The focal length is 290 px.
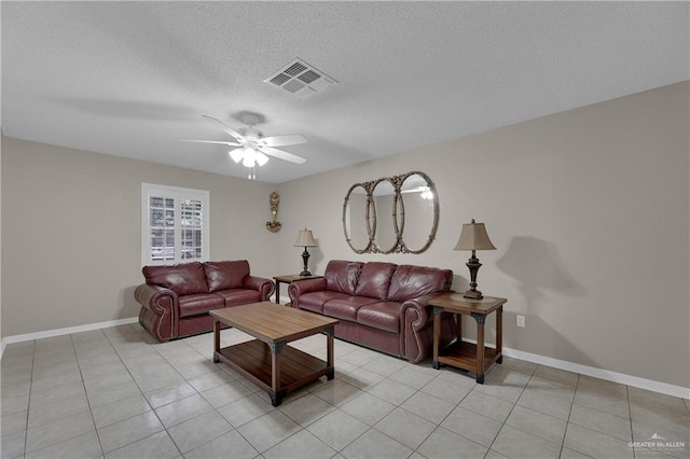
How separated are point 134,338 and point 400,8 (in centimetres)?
452

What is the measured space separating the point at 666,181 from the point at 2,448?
5.08 m

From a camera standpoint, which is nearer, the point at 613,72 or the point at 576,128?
the point at 613,72

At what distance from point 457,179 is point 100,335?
5070 mm

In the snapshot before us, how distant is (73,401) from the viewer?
2.29 metres

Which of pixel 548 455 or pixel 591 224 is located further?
pixel 591 224

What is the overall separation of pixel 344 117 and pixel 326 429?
2.73 m

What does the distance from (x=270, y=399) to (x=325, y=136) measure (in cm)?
280

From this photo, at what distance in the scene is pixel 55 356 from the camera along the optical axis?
3.18 metres

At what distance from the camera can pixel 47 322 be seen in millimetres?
3818

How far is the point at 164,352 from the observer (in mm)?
3277

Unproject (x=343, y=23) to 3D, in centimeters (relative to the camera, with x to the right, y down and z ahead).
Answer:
(-1, -122, 172)

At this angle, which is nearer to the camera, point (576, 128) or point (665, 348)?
point (665, 348)

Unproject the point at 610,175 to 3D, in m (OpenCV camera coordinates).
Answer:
(2.42, -0.50, 2.66)

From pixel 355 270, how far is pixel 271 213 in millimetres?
2782

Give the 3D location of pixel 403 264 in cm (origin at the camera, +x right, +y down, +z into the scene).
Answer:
(83, 50, 414)

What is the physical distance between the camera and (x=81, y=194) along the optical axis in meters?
4.11

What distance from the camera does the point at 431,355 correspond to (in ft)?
10.3

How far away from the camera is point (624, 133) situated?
2.60 meters

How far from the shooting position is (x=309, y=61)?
2088 mm

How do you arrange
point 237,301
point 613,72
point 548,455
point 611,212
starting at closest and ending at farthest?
point 548,455 < point 613,72 < point 611,212 < point 237,301

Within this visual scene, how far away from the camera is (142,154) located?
14.1 feet

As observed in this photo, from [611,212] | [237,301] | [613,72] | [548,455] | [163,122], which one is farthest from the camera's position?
[237,301]
